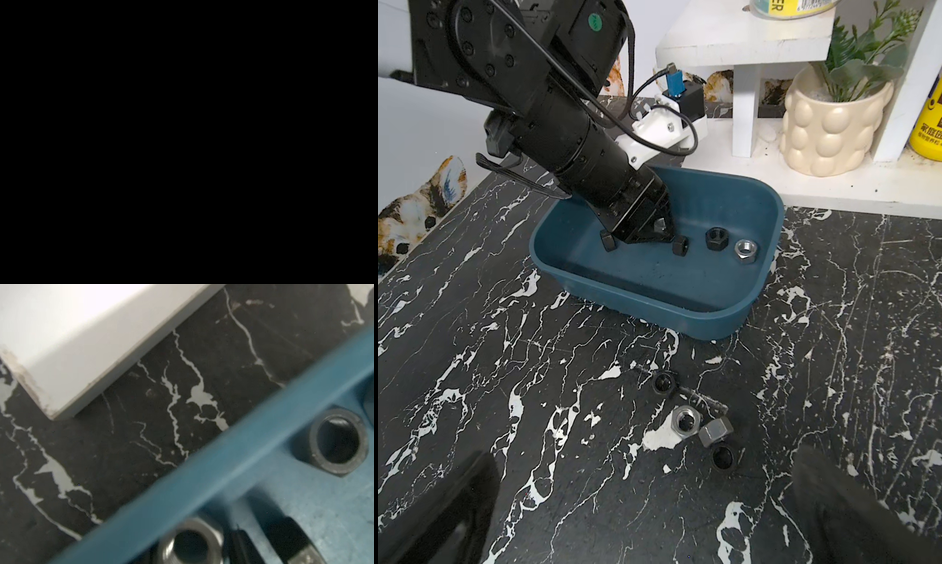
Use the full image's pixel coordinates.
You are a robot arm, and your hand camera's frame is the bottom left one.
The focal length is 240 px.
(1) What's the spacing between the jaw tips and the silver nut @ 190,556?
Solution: 8 millimetres
